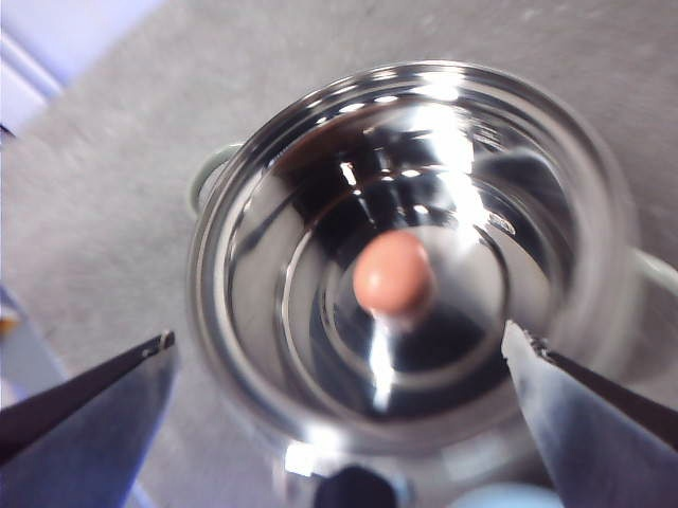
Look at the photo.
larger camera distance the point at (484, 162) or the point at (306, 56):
point at (306, 56)
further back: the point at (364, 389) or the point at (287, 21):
point at (287, 21)
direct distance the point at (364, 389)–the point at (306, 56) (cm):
39.8
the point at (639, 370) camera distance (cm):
31.4
